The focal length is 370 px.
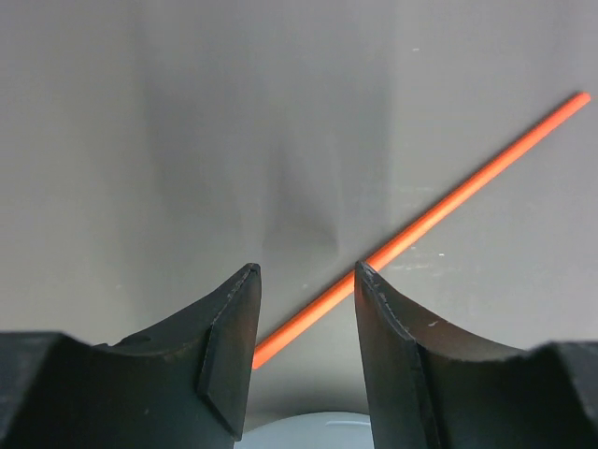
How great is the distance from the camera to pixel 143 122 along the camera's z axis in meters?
0.142

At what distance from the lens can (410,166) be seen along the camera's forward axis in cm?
15.6

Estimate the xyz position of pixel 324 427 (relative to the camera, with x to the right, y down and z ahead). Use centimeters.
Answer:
(1.2, 11.1, 20.0)

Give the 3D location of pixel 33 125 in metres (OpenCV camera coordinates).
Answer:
(-0.105, -0.038, 0.140)

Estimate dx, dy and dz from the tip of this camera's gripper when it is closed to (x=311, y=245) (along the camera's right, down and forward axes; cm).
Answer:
(0.3, -1.0, 1.5)

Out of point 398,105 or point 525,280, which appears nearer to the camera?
point 398,105

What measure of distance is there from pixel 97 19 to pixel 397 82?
0.373 feet

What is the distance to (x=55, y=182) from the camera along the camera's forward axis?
14.7cm

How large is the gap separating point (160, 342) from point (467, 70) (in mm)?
146

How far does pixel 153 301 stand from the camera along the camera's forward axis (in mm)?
168

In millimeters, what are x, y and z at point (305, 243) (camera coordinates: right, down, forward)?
(1, 8, 164)

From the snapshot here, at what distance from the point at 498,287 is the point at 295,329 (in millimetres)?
102

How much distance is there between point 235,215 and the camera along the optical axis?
0.157 m

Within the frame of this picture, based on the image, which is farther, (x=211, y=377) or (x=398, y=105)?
(x=398, y=105)

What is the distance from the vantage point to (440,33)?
0.140 meters

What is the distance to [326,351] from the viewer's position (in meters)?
0.184

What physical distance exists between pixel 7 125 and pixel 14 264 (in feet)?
0.194

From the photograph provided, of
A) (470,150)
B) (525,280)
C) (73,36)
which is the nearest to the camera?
(73,36)

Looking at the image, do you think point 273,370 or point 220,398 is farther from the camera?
point 273,370

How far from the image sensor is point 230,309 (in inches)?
3.85

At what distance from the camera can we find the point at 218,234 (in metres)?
0.159

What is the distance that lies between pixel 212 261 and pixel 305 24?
0.104 meters

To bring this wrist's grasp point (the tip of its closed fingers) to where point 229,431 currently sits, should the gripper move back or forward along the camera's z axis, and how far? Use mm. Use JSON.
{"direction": "back", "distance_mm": 52}

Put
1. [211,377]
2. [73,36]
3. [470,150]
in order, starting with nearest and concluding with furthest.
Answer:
1. [211,377]
2. [73,36]
3. [470,150]

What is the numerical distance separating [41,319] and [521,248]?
22.7 centimetres

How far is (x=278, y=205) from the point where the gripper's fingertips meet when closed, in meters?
0.031

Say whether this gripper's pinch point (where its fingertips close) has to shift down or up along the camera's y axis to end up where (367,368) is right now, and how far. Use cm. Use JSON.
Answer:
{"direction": "down", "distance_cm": 2.8}
